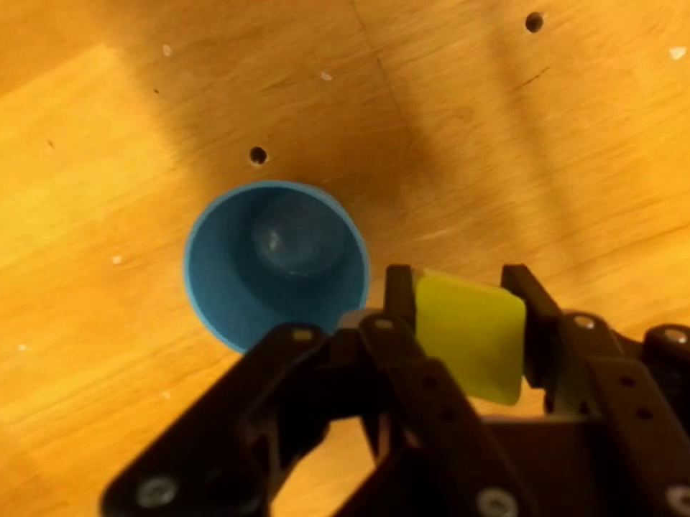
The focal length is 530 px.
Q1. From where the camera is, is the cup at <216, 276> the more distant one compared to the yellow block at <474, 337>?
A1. Yes

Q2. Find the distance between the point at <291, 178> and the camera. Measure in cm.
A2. 31

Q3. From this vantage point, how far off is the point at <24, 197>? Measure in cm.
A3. 32

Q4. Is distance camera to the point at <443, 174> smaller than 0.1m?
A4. No

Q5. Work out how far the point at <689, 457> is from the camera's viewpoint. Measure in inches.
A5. 3

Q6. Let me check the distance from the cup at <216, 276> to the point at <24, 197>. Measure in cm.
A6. 14

